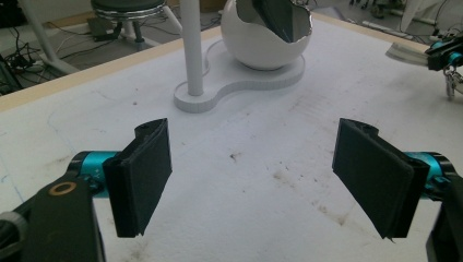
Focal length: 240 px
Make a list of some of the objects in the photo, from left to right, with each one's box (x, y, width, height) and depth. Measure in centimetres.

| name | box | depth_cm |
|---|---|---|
| black object | [0, 119, 171, 143] | 6.4 |
| white stand | [19, 0, 60, 74] | 147.8 |
| black object | [87, 17, 32, 24] | 191.4 |
| white stand | [174, 0, 131, 114] | 35.4 |
| white round bowl | [222, 0, 89, 70] | 31.4 |
| black object | [333, 119, 96, 119] | 8.9 |

